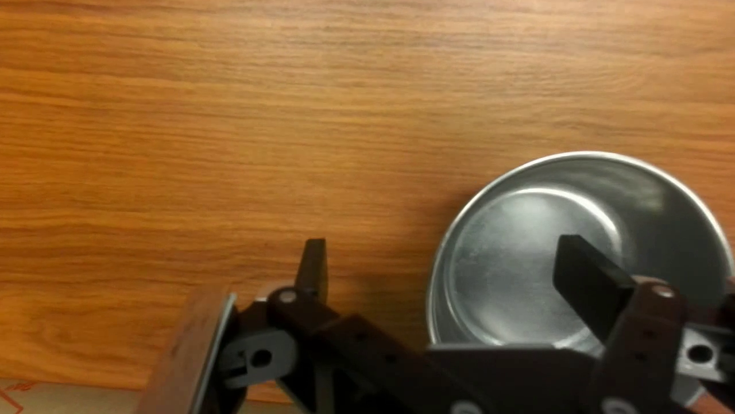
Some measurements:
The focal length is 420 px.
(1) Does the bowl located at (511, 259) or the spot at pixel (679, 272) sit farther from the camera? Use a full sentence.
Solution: Ranking the bowl located at (511, 259) and the spot at pixel (679, 272) by depth, the farther comes out as the bowl located at (511, 259).
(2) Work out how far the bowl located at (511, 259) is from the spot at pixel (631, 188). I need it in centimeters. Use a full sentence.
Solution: The real-world distance between the bowl located at (511, 259) and the spot at pixel (631, 188) is approximately 6 cm.
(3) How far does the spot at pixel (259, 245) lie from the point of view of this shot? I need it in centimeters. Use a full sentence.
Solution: From the viewpoint of this photo, the spot at pixel (259, 245) is 23 cm away.
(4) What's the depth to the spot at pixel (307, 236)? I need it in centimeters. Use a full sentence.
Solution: The spot at pixel (307, 236) is at a depth of 23 cm.
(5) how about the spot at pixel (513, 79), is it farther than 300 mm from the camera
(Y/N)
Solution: N
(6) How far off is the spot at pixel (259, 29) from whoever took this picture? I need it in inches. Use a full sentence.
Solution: The range from the camera to the spot at pixel (259, 29) is 8 in.
